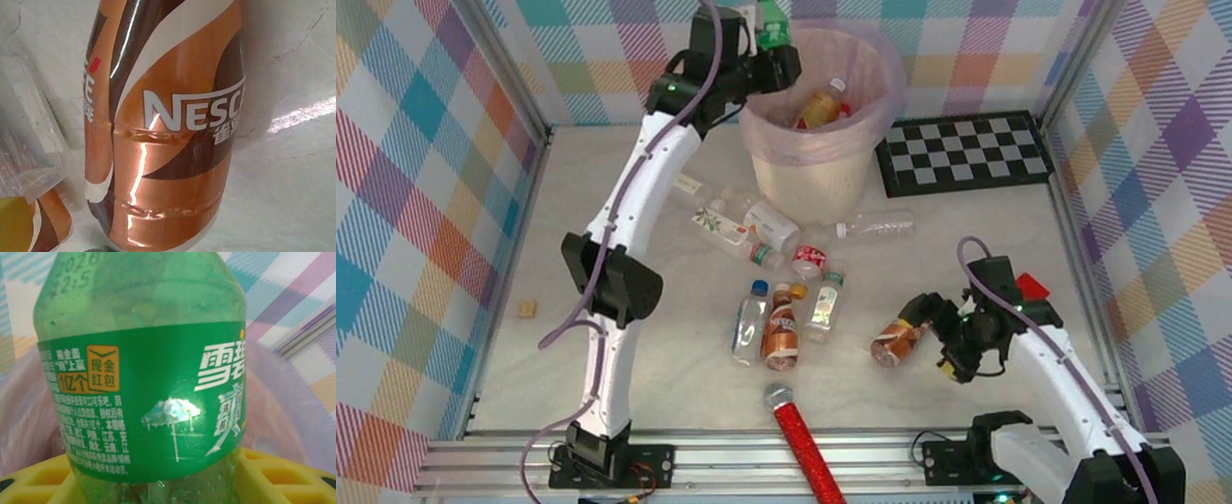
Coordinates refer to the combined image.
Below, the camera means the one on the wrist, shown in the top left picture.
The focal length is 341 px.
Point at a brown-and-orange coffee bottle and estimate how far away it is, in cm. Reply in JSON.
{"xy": [173, 94], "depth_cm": 10.1}
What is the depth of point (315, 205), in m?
0.158
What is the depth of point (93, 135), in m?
0.117
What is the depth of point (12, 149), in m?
0.205
